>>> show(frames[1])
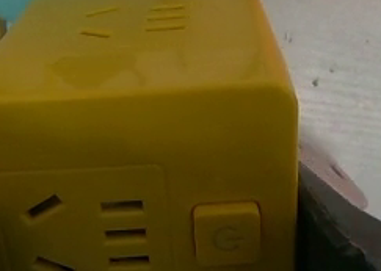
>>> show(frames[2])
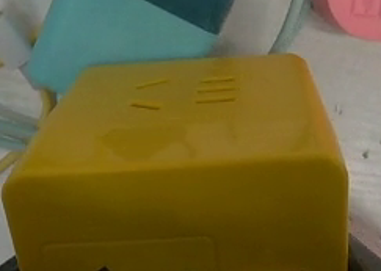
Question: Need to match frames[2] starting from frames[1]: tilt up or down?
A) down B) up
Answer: B

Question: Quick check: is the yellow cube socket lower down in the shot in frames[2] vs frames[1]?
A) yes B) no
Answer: A

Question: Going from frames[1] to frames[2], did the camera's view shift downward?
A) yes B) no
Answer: B

